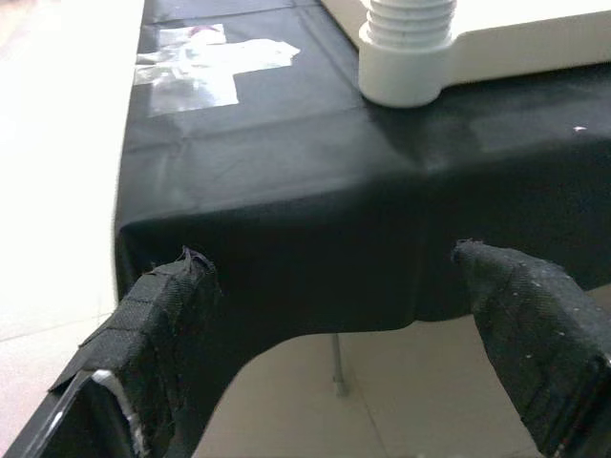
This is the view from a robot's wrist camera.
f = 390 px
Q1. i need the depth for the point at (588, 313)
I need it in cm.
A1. Around 6.6 centimeters.

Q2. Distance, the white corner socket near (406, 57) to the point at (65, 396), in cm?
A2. Approximately 20.6 centimeters.

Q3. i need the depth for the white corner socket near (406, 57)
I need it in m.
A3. Looks like 0.204 meters.

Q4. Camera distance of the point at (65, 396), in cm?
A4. Depth: 5.6 centimeters.

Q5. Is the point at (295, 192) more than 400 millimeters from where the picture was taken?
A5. nope

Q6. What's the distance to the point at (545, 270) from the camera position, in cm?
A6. Approximately 7.7 centimeters.

